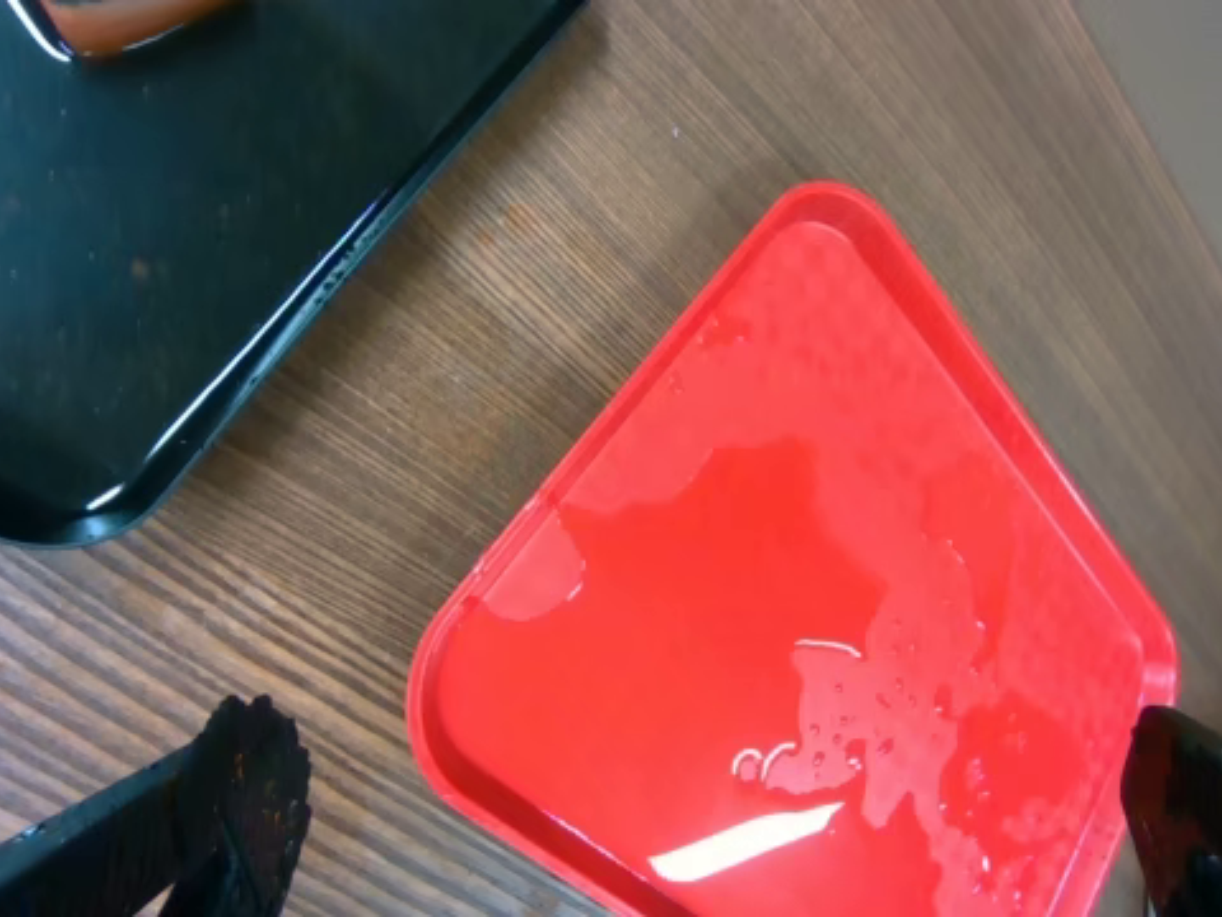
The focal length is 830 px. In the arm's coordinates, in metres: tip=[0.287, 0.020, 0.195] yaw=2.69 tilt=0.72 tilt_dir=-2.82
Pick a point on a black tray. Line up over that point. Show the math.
Black tray: pixel (184, 179)
Going straight down, the gripper lands at: (370, 572)
Error right in the image ~ -0.055 m
Error up in the image ~ 0.119 m
Image right, in the arm's axes = (cos(yaw), sin(yaw)) = (cos(2.69), sin(2.69)) = (-0.900, 0.436)
Image up, in the arm's axes = (-sin(yaw), cos(yaw)) = (-0.436, -0.900)
Move = error right * image right + error up * image up = -0.055 * (-0.900, 0.436) + 0.119 * (-0.436, -0.900) = (-0.002, -0.131) m
Target = tip + move = (0.287, 0.020) + (-0.002, -0.131) = (0.285, -0.111) m
Length of the move = sqrt((-0.002)**2 + (-0.131)**2) = 0.131 m
Lined up before the move (within 0.02 m)? 0.131 >= 0.02, so no
